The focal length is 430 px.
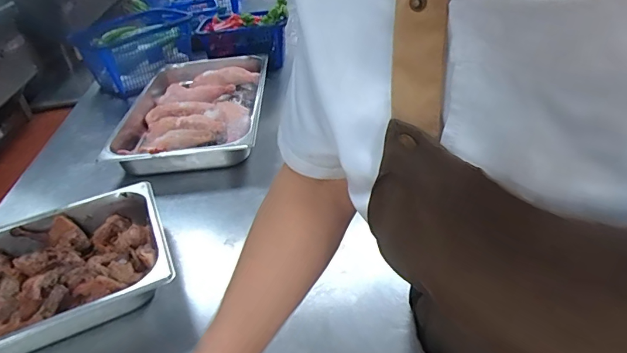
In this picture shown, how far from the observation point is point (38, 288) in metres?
0.566

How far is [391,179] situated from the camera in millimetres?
276

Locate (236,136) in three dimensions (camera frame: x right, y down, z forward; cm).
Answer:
(-16.4, -8.5, 91.2)

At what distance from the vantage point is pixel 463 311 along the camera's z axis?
279mm

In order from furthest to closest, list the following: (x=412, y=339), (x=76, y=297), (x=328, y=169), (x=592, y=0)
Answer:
(x=76, y=297)
(x=412, y=339)
(x=328, y=169)
(x=592, y=0)

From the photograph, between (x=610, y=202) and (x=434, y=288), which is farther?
(x=434, y=288)

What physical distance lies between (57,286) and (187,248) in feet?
0.631

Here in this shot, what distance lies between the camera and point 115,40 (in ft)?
3.818

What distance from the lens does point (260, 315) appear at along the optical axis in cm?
34.5

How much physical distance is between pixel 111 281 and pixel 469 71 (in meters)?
0.548

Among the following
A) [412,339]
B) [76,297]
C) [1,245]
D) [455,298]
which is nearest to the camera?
[455,298]

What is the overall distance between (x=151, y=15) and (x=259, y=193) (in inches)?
32.94

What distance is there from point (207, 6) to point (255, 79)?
504mm

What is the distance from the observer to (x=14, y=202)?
829mm

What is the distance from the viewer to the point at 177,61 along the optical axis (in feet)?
3.940

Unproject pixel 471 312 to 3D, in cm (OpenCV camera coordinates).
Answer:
(9.7, 8.3, 27.0)

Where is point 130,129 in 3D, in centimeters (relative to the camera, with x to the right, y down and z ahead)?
(-42.0, -10.8, 97.8)

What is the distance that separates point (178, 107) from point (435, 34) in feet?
3.004

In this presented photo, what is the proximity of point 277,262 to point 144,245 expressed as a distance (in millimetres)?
373

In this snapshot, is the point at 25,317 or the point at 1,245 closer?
the point at 25,317

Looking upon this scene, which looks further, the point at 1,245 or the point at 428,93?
the point at 1,245

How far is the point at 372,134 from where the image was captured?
279 millimetres

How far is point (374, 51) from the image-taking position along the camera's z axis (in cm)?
26.2
